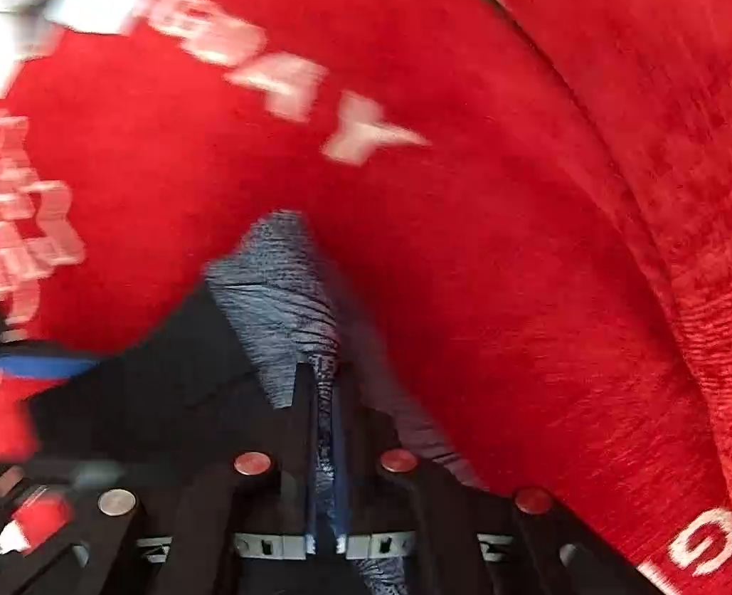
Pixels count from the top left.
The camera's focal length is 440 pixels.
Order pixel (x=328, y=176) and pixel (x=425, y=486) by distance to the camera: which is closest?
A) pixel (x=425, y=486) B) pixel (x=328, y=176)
A
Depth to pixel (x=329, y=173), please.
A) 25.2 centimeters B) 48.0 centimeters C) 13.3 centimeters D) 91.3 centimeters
C
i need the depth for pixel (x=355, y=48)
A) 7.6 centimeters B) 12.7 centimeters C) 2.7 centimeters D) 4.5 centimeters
B
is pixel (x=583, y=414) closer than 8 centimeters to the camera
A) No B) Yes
A
